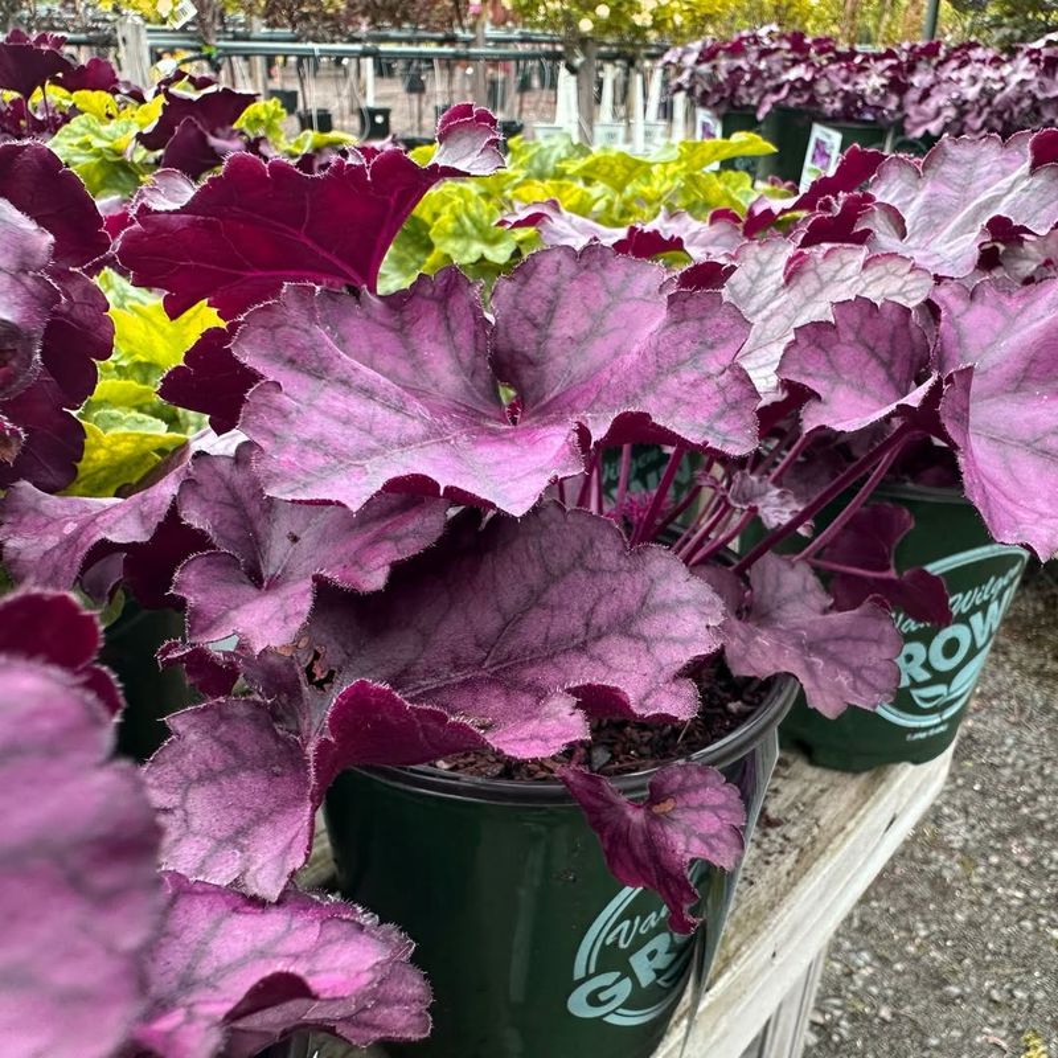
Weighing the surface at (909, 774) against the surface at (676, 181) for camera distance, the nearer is the surface at (909, 774).
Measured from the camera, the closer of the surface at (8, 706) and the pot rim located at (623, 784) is the surface at (8, 706).
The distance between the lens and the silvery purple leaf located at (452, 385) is 0.566 meters.
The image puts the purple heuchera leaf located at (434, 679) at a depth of 0.540 meters.
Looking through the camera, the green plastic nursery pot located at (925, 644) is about 0.852 meters away.
